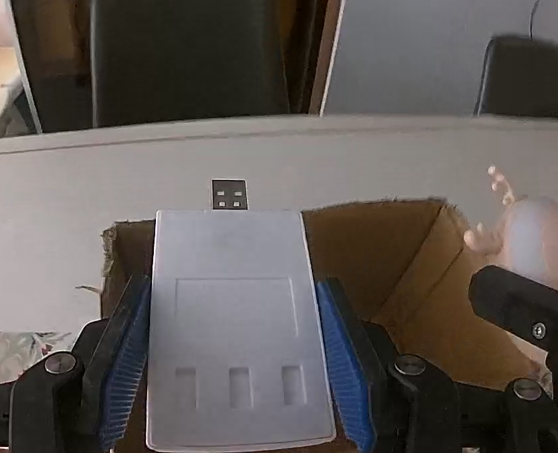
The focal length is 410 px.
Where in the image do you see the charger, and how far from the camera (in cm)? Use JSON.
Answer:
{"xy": [239, 322], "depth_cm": 11.3}

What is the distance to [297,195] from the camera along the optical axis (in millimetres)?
481

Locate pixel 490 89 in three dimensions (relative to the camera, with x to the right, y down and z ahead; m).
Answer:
(0.385, -0.232, 0.638)

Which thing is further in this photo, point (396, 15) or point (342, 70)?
point (342, 70)

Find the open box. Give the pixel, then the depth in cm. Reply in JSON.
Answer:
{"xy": [407, 270], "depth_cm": 33.9}

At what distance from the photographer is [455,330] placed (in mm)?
284

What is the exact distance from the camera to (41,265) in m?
0.37

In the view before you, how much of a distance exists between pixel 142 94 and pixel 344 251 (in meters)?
0.63

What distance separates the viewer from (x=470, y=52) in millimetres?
1045

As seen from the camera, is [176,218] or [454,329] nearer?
[176,218]

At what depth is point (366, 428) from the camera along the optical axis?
72 mm

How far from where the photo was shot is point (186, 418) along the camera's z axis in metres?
0.10

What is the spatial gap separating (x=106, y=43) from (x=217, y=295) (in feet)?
2.43

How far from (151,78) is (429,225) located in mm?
648

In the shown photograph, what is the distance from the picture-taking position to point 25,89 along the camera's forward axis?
3.150 ft

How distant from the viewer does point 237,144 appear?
52.5 cm

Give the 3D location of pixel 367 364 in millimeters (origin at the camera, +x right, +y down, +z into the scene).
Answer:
(19, 29, 83)

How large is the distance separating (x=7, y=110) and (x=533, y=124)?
4.247ft

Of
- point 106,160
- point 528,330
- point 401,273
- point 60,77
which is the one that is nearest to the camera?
point 528,330
